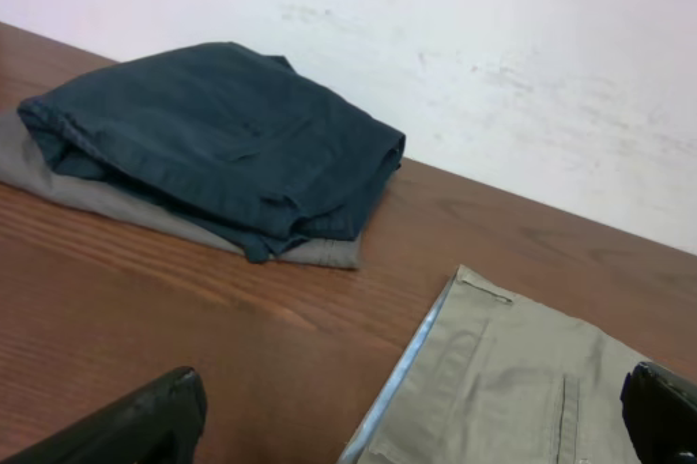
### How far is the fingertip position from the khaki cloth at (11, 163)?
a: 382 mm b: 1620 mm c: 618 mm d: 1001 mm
a

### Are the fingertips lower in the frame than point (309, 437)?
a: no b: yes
a

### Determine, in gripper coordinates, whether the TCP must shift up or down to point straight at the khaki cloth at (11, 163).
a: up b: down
b

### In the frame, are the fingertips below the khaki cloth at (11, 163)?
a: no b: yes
b

